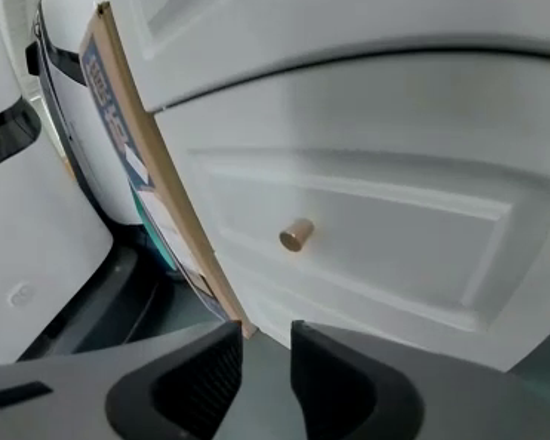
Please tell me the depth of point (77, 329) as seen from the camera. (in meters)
around 0.374m
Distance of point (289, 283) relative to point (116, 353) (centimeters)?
around 20.3cm
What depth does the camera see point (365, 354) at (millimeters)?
around 73mm
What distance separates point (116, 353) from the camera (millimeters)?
around 65mm
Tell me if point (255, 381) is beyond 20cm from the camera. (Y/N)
Y
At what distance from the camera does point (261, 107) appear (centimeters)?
around 13.6cm
